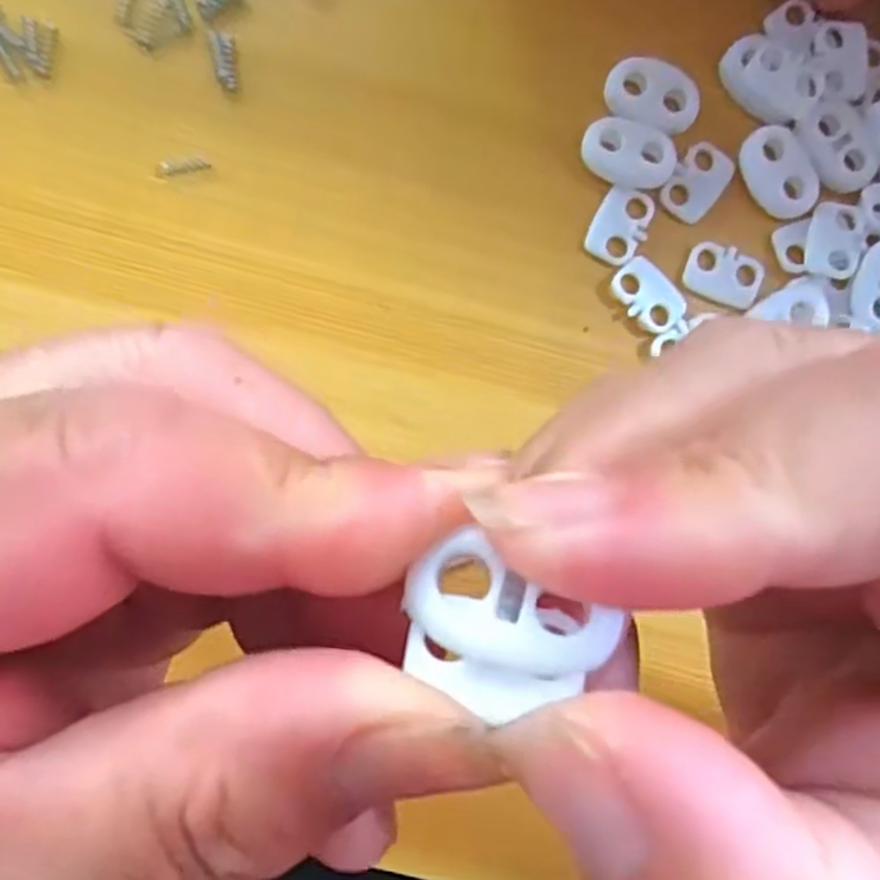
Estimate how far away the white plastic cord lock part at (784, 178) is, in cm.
20.2
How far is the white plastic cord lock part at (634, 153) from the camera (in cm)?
20.2
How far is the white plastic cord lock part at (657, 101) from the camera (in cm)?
19.9
